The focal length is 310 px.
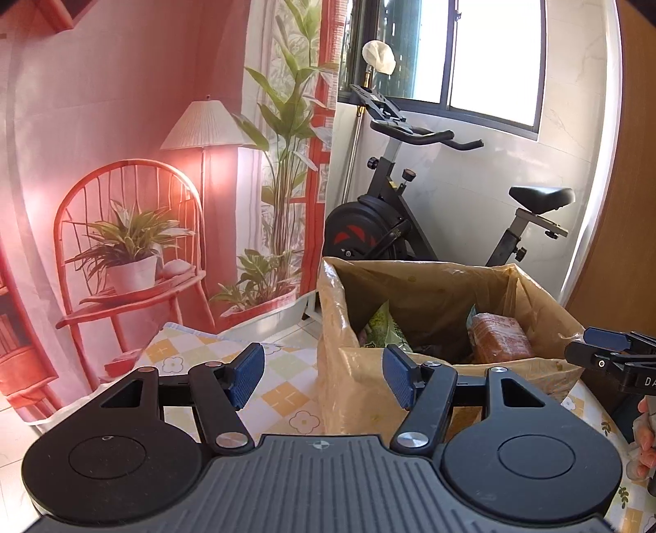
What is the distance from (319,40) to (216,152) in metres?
0.508

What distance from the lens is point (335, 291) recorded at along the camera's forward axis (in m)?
0.319

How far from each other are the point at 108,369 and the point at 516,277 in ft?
3.239

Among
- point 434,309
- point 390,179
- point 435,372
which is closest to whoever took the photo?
point 435,372

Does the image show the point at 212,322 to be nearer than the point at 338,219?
Yes

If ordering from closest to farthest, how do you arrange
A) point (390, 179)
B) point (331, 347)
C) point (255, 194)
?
point (331, 347) → point (255, 194) → point (390, 179)

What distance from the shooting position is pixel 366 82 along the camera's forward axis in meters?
1.429

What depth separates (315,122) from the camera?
3.008 ft

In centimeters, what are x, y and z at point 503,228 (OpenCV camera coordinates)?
(77.6, -21.0, 114.7)

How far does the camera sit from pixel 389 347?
0.426 feet

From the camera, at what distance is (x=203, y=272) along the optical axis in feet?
2.762

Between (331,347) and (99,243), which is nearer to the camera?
(331,347)

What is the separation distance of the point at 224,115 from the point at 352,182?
3.386 feet

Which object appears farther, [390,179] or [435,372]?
[390,179]

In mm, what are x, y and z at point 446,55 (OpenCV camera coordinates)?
(618, -1108, 1141)

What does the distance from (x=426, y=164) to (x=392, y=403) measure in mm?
1346

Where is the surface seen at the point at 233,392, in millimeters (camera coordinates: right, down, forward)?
(-29, 37, 92)

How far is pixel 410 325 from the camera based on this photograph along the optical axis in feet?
1.373

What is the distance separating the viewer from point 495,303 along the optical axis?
422mm

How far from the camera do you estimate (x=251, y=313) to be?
1.055 m

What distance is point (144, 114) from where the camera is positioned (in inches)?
20.76

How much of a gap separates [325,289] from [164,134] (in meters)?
0.567

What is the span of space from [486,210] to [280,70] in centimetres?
99.7
